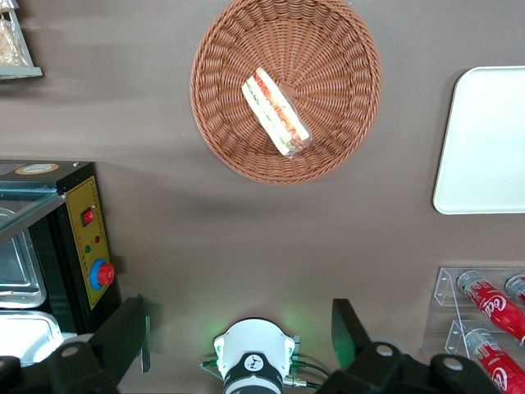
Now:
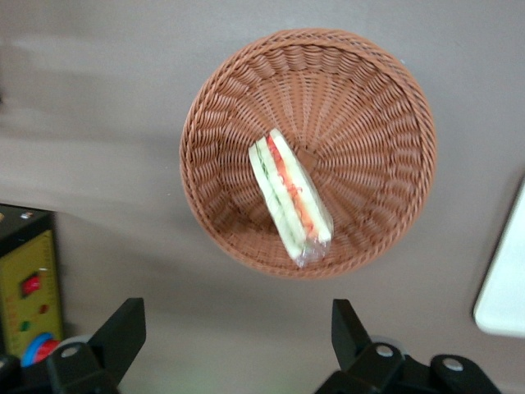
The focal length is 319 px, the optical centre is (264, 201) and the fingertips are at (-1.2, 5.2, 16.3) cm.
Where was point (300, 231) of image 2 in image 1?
[286, 135]
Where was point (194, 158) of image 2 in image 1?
[202, 98]
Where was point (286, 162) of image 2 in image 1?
[271, 89]
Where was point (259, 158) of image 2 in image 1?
[250, 91]
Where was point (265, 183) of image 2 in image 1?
[257, 108]
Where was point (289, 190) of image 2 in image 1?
[275, 109]
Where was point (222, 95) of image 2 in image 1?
[217, 45]
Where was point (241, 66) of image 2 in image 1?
[228, 20]
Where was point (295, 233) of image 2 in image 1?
[283, 137]
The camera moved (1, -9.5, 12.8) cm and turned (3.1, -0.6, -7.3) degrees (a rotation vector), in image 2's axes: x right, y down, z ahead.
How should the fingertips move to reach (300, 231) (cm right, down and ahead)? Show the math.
Same point in image 1: (286, 135)
Lens distortion: small
With the camera's turn undone = (286, 135) rotated by (-3.1, 0.6, 7.3) degrees = (296, 156)
Parallax in y = 156 - 231 = -75 px
Pixels from centre = 156 - 201 = -45 px
Depth = (focal length · move down - pixels from centre · move ahead) / parallax = (319 · (-9.5) - (-45) · 12.8) / (-75) = (-3030.5 - (-576)) / (-75) = -2454.5 / (-75) = 32.7 cm
Right of the camera = (x - centre x) · depth / focal length = (300 - 264) · 32.7 / 319 = 3.7 cm
Down from the camera = (y - centre y) · depth / focal length = (231 - 201) · 32.7 / 319 = 3.1 cm
Offset = (right, down, depth) - fingertips = (3.7, 3.1, 32.7) - (-1.2, 5.2, 16.3) = (4.9, -2.1, 16.4) cm
Is that point where the fingertips would close? no
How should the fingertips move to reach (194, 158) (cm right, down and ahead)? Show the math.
Same point in image 1: (202, 98)
Lens distortion: small
With the camera's turn undone = (202, 98) rotated by (-3.1, 0.6, 7.3) degrees = (219, 110)
Parallax in y = 110 - 158 = -48 px
Pixels from centre = 110 - 201 = -91 px
Depth = (focal length · move down - pixels from centre · move ahead) / parallax = (319 · (-9.5) - (-91) · 12.8) / (-48) = (-3030.5 - (-1164.8)) / (-48) = -1865.7 / (-48) = 38.9 cm
Right of the camera = (x - centre x) · depth / focal length = (194 - 264) · 38.9 / 319 = -8.5 cm
Down from the camera = (y - centre y) · depth / focal length = (158 - 201) · 38.9 / 319 = -5.2 cm
Offset = (right, down, depth) - fingertips = (-8.5, -5.2, 38.9) - (-1.2, 5.2, 16.3) = (-7.3, -10.4, 22.6) cm
Is that point where the fingertips would close? no
